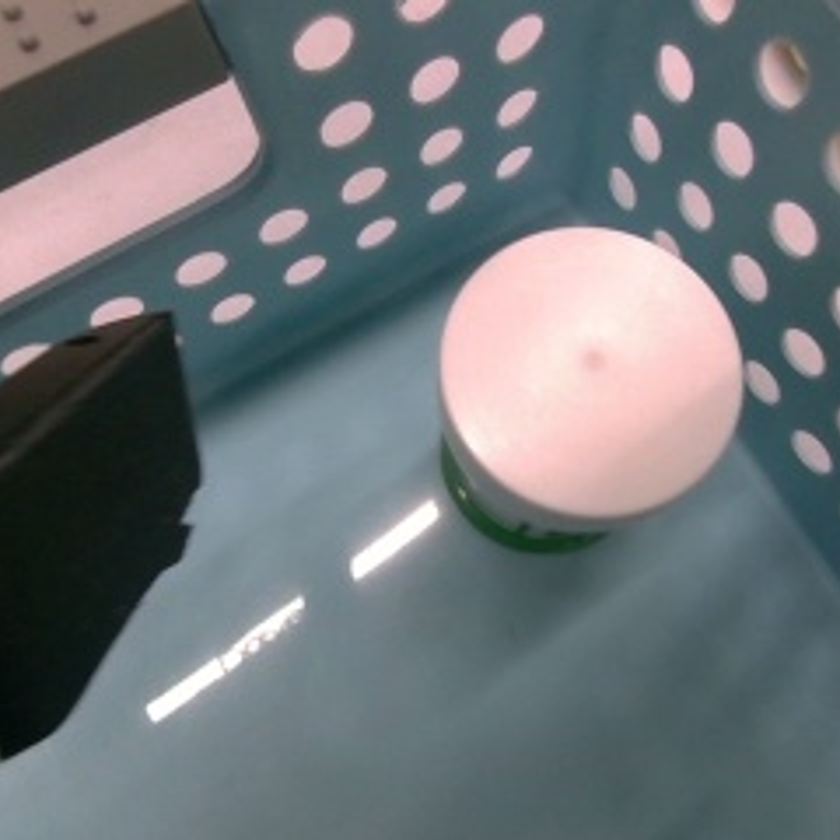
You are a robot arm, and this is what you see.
Input: Planning a pinch grasp on the small white-lidded jar at pixel column 582, row 372: how wide is it?
Output: approximately 4.0cm
Input: Could you estimate how far the small white-lidded jar at pixel column 582, row 372 is from the camera?
Output: approximately 10.0cm
